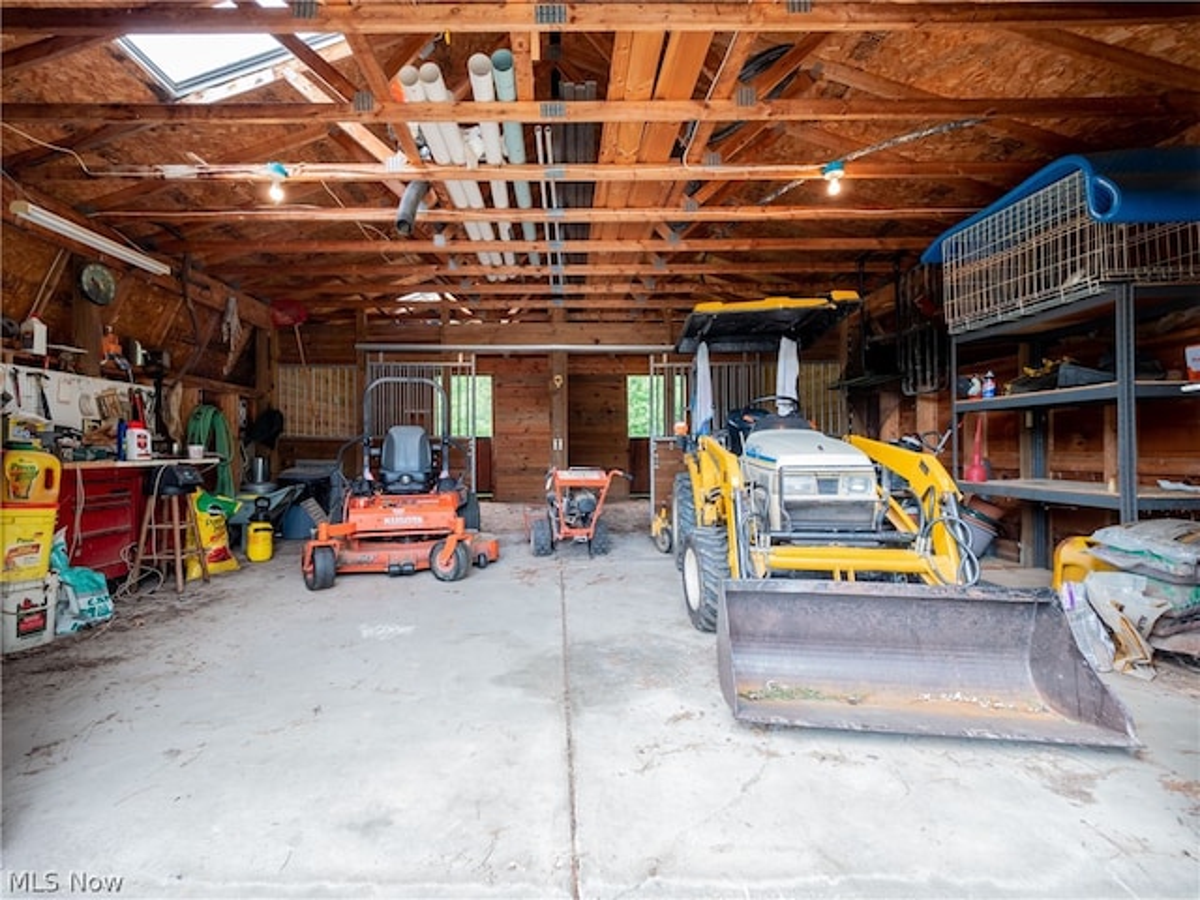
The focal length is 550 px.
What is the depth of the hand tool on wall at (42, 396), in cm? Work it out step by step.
Opposite edges: (39, 370), (48, 421)
Real span ≈ 34.5 cm
Span in pixels = √((48 − 39)² + (421 − 370)²) = 52 px
Distance from the camera = focal length × real span ÷ span in pixels = 550 × 34.5 ÷ 52 = 364.9 cm
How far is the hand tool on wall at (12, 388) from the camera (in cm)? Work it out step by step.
Opposite edges: (11, 368), (11, 409)
Real span ≈ 26.7 cm
Span in pixels = 409 − 368 = 41 px
Distance from the camera = focal length × real span ÷ span in pixels = 550 × 26.7 ÷ 41 = 358.2 cm
